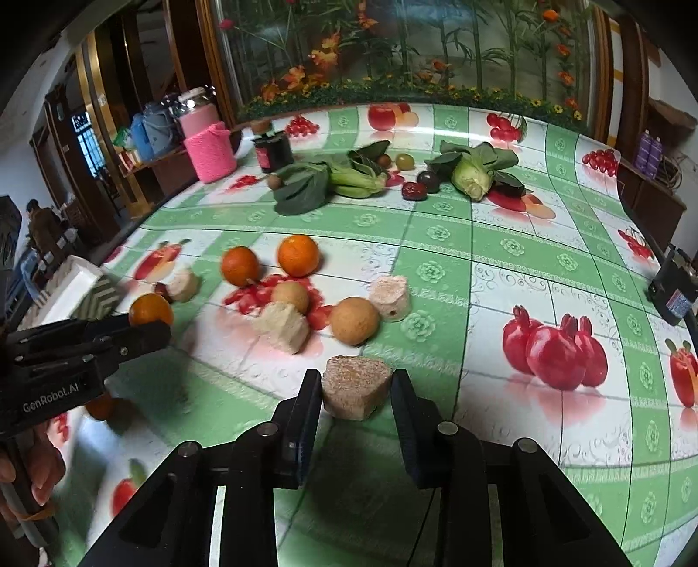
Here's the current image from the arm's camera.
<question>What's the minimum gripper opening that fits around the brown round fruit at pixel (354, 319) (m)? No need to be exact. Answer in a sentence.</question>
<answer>The brown round fruit at pixel (354, 319) is approximately 0.03 meters in width.</answer>
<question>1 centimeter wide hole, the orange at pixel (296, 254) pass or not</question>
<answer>No</answer>
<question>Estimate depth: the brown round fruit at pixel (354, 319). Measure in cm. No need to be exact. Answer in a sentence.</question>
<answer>The brown round fruit at pixel (354, 319) is at a depth of 14 centimeters.</answer>
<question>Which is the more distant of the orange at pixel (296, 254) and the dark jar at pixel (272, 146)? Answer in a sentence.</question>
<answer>Comparing the dark jar at pixel (272, 146) and the orange at pixel (296, 254), the more distant object is the dark jar.</answer>
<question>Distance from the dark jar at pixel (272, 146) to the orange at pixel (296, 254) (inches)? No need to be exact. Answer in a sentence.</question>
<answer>The direct distance between the orange at pixel (296, 254) and the dark jar at pixel (272, 146) works out to 11 inches.</answer>
